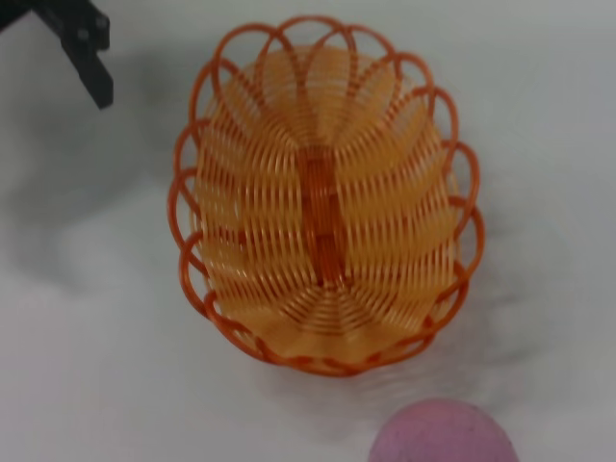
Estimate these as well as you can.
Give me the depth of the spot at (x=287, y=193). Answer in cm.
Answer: The spot at (x=287, y=193) sits about 27.8 centimetres away.
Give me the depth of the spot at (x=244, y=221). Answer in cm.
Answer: The spot at (x=244, y=221) sits about 26.3 centimetres away.
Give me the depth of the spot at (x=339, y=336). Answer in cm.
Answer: The spot at (x=339, y=336) sits about 24.0 centimetres away.
